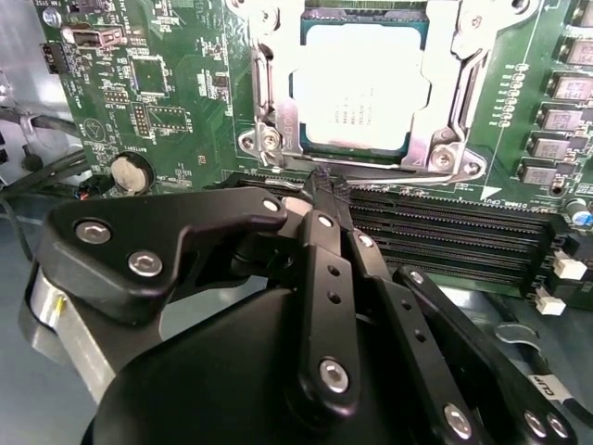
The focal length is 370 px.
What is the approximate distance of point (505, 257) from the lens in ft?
0.517

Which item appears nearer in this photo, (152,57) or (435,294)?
(435,294)

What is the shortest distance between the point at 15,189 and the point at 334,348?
24.3cm

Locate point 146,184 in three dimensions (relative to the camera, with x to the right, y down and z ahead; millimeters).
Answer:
(-76, -19, 188)

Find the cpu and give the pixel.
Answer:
(364, 88)

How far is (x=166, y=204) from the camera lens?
0.089 m

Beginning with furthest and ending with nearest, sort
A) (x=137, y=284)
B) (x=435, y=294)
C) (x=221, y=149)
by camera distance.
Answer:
1. (x=221, y=149)
2. (x=435, y=294)
3. (x=137, y=284)

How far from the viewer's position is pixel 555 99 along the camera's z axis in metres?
0.122

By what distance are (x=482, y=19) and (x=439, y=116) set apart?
32mm

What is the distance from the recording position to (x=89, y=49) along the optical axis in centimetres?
16.2

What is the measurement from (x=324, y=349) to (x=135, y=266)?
1.52 inches

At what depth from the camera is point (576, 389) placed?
13.6 cm

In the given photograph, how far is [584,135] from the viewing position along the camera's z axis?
0.127m

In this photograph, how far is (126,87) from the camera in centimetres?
16.7

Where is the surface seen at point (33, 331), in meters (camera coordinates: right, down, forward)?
(-0.054, 0.023, 0.075)

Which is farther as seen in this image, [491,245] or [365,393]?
[491,245]

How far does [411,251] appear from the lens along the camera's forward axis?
0.559 ft

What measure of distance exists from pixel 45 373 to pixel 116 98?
0.400 feet
